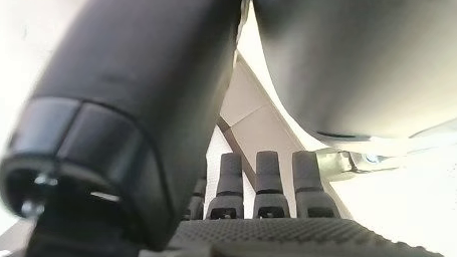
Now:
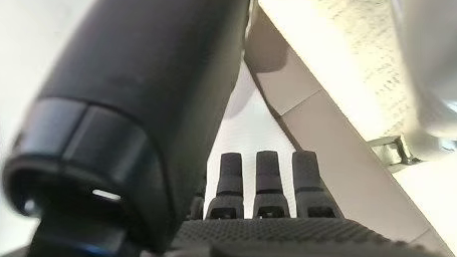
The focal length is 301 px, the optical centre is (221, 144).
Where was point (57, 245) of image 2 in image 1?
on the gripper
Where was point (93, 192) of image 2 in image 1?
on the gripper
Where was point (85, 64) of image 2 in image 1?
on the gripper
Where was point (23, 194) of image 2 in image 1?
on the gripper
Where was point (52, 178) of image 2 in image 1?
on the gripper
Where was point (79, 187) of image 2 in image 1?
on the gripper
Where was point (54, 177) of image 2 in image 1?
on the gripper
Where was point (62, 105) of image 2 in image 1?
on the gripper
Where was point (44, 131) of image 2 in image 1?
on the gripper
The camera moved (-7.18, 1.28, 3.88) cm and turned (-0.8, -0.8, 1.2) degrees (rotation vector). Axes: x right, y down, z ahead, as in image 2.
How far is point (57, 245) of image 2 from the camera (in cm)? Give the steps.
In image 1: it moves with the camera, so can't triangulate
Estimated depth ≈ 5.0 cm
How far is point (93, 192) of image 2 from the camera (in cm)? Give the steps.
In image 1: it moves with the camera, so can't triangulate
Estimated depth ≈ 5.1 cm
